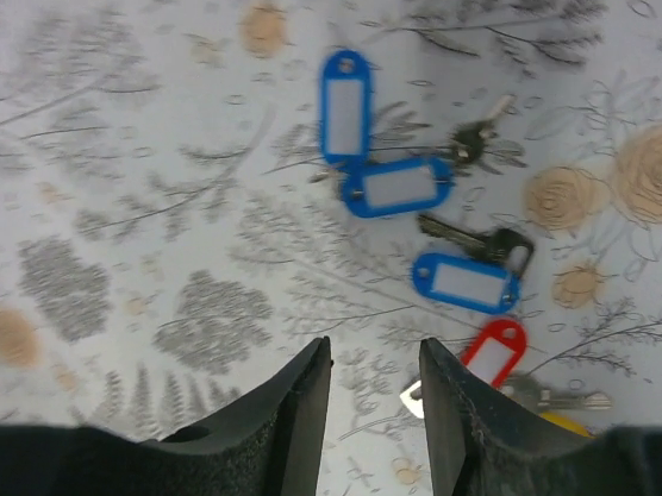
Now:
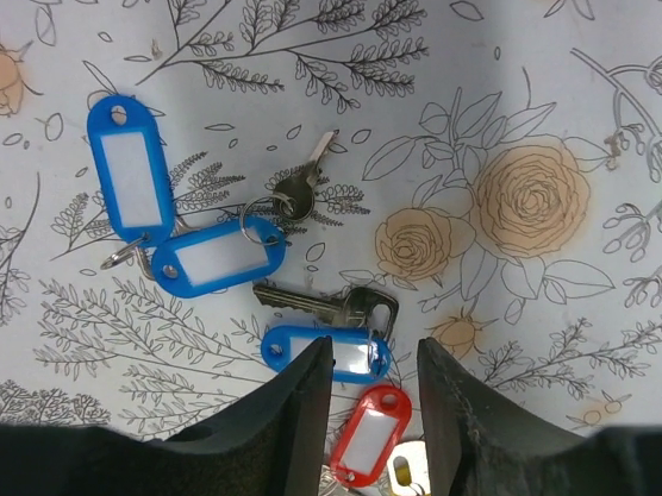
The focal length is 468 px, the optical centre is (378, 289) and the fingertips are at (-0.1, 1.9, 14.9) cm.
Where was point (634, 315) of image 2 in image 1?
out of view
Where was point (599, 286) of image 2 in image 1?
out of view
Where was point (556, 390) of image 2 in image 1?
[660, 349]
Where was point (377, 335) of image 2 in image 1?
[511, 273]
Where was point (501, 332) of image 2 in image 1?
[620, 287]
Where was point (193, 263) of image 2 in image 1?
[374, 190]
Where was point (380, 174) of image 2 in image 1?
[541, 135]
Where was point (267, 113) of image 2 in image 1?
[460, 76]
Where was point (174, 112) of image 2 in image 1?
[387, 67]
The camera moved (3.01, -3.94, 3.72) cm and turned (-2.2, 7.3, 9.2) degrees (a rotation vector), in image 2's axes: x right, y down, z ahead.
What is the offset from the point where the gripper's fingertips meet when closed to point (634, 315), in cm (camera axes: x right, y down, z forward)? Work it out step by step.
Same point in image 1: out of view, so can't triangulate
Estimated depth ~ 16.9 cm
Right of the camera = (x - centre x) * depth / focal length = (634 - 378) * 16.9 / 468 = 9.2 cm
Down from the camera = (y - centre y) * depth / focal length = (315 - 289) * 16.9 / 468 = 0.9 cm
From the fingertips = (right, down, depth) - fingertips = (9.2, 0.9, 16.9) - (-0.1, 1.9, 14.9) = (9.3, -1.0, 2.0) cm
Is that point where the fingertips would close? no
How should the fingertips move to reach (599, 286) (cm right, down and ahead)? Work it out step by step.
Same point in image 1: out of view, so can't triangulate
Estimated depth ~ 16.5 cm
Right of the camera = (x - centre x) * depth / focal length = (599 - 378) * 16.5 / 468 = 7.8 cm
Down from the camera = (y - centre y) * depth / focal length = (286 - 289) * 16.5 / 468 = -0.1 cm
From the fingertips = (right, down, depth) - fingertips = (7.8, -0.1, 16.5) - (-0.1, 1.9, 14.9) = (7.9, -2.0, 1.6) cm
Is that point where the fingertips would close? no
